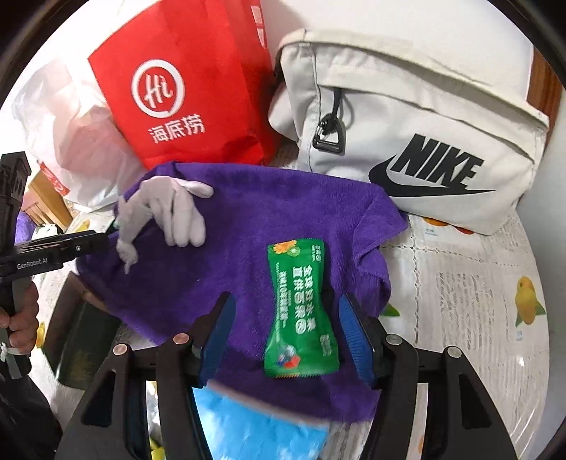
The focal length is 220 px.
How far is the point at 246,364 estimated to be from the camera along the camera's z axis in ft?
0.492

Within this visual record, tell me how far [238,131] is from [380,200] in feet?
0.594

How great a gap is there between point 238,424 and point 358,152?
0.816ft

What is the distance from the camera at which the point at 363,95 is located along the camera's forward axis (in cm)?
15.0

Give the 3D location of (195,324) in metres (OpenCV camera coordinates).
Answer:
(-0.039, 0.035, 0.082)

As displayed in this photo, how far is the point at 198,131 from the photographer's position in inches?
9.36

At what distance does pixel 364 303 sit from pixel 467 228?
17.9cm

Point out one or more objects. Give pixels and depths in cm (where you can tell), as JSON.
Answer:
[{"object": "pale Nike bag", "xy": [417, 134], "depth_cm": 14.8}, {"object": "fruit-printed tablecloth", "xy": [478, 301]}, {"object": "purple towel", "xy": [268, 212], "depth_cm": 24.2}, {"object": "blue pack", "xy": [255, 424]}, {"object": "green sachet", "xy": [300, 311], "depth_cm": 16.5}]

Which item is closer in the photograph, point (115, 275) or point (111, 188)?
point (115, 275)

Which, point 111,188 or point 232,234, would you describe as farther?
point 111,188

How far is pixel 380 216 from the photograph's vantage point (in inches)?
7.21

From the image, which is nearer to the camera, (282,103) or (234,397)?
(234,397)

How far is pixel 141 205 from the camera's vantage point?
19.8cm

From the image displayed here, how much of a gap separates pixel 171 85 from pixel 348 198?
0.805 ft

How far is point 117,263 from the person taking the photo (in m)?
0.225

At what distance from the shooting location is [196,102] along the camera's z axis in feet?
0.664

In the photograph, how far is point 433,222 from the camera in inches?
8.38

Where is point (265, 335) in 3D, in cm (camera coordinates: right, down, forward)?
(-1.8, 7.7, 16.5)
